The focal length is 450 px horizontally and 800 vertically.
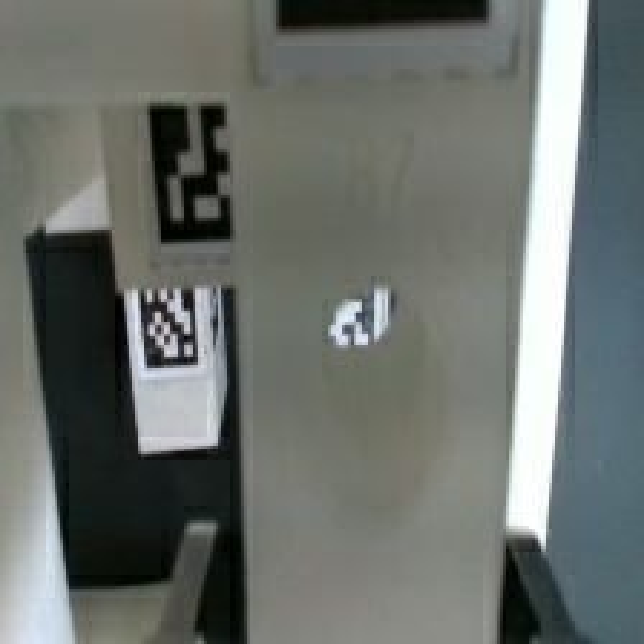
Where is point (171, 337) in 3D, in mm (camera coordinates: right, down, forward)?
(-58, 4, 170)

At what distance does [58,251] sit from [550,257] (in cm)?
20.0

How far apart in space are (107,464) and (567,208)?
8.15 inches

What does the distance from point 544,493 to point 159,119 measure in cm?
17.3

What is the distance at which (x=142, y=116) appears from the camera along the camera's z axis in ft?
0.278

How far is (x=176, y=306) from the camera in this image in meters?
0.168

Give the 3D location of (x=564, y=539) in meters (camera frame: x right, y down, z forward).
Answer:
(0.121, 0.064, 0.232)

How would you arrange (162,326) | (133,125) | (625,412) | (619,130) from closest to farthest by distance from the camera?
(133,125) < (162,326) < (619,130) < (625,412)

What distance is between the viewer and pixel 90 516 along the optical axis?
0.724 feet

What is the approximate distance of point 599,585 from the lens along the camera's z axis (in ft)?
0.783

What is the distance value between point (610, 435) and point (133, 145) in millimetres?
228

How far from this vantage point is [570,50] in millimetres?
156

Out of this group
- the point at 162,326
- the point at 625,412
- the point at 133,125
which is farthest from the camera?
the point at 625,412

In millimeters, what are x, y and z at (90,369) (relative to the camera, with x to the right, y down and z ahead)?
(-107, 13, 206)

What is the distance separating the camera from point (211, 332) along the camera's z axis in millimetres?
173

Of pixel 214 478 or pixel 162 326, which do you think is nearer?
pixel 162 326

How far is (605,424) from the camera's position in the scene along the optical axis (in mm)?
221

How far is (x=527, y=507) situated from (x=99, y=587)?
206 mm

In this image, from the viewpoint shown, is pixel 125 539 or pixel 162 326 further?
pixel 125 539

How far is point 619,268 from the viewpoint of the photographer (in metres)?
0.206

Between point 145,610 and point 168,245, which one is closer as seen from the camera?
point 168,245

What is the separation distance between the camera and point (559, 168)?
0.164m

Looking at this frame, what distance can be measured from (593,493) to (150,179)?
0.228 metres
